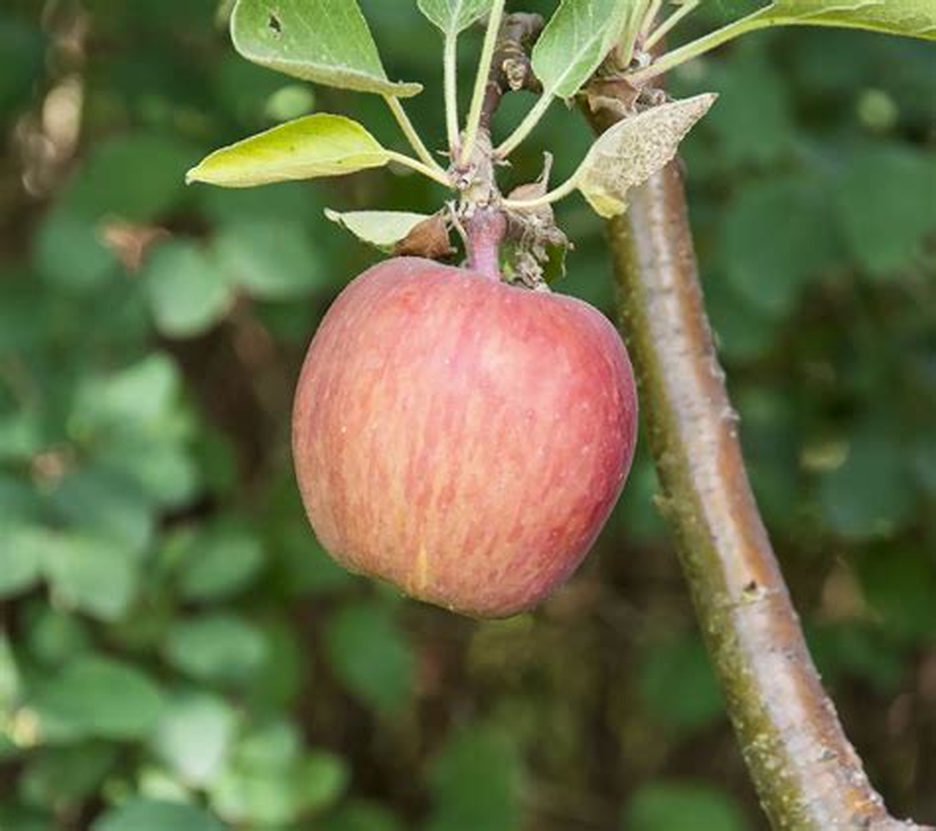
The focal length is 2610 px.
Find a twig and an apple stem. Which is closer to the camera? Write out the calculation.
Twig: at (731, 531), depth ≈ 64.3 cm
Apple stem: at (486, 241), depth ≈ 56.8 cm
Comparison: 56.8 < 64.3
Answer: apple stem
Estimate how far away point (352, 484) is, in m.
0.553
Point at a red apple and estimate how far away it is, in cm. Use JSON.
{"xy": [463, 433], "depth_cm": 53.9}
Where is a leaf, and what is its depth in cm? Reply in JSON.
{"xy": [293, 154], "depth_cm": 54.0}
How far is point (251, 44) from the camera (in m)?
0.520
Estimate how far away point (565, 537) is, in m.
0.558
